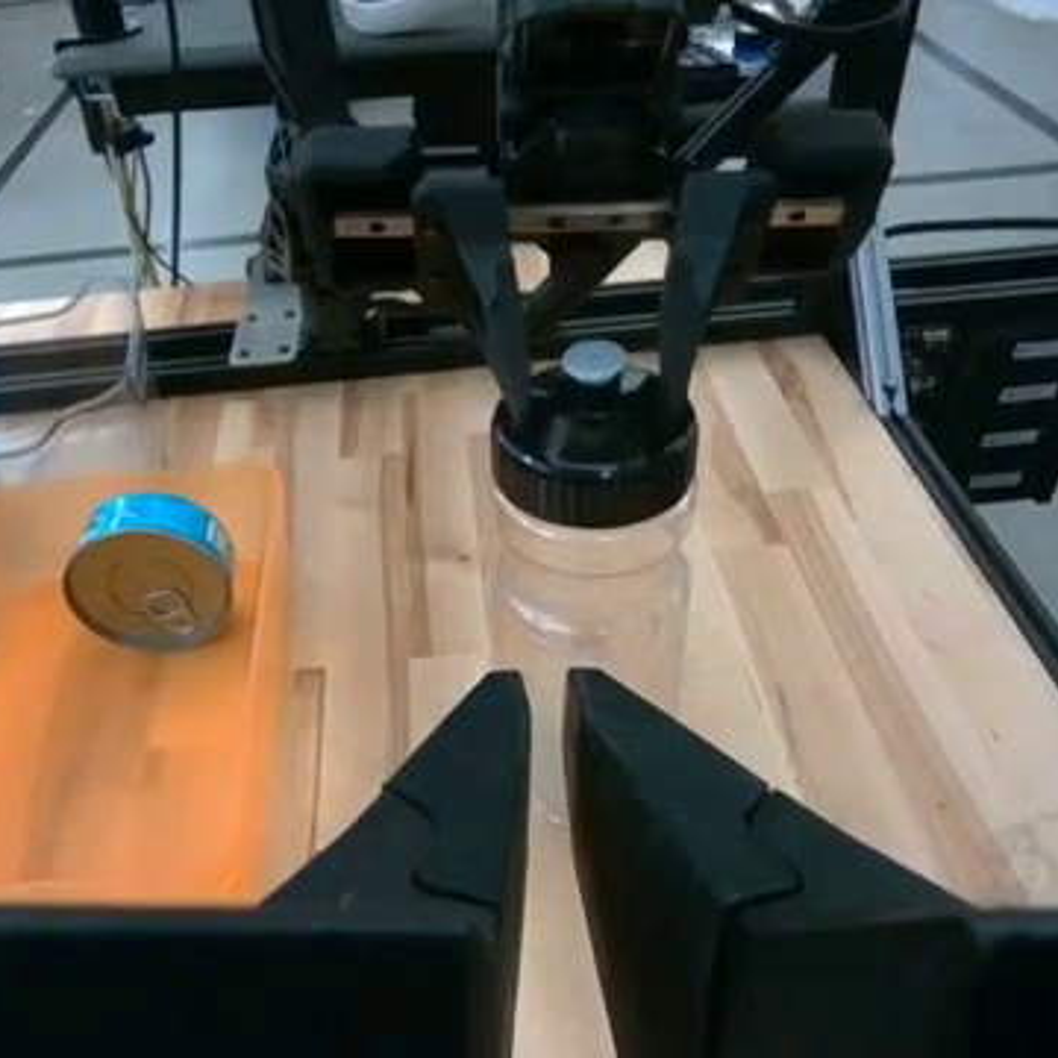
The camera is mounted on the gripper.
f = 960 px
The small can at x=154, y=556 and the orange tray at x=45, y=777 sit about 0.120 m from each other.
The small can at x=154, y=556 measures 0.083 m across.
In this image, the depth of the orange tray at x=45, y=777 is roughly 0.465 m.
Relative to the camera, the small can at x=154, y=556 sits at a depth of 0.481 m.
